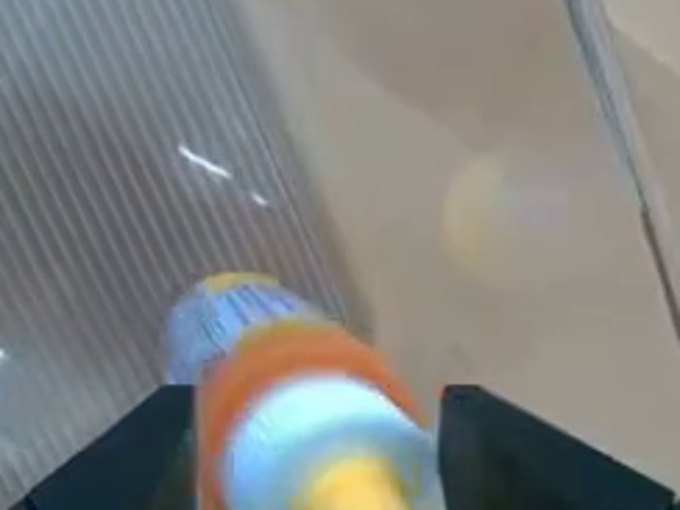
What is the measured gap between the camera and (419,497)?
106mm

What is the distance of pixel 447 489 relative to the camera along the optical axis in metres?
0.104

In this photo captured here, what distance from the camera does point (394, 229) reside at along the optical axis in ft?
0.705

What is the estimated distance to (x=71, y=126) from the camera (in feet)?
0.633

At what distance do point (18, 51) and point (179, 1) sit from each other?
0.119 ft

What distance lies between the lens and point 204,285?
0.648ft

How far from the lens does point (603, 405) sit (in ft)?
0.768

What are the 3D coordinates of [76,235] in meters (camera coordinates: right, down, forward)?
(-0.058, -0.004, 0.195)

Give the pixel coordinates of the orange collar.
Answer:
(252,360)

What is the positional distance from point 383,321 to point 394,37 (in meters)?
0.066

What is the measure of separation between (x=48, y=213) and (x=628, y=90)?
0.140 metres

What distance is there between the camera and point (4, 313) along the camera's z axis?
192mm

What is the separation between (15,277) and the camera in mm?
192

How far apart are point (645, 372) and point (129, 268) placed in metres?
0.132

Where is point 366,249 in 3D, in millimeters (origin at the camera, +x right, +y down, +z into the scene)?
(6, -1, 213)

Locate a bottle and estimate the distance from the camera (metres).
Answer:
(299, 438), 0.107 metres

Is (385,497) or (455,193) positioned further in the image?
(455,193)

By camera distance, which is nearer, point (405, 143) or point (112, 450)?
point (112, 450)

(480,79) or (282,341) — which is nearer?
(282,341)
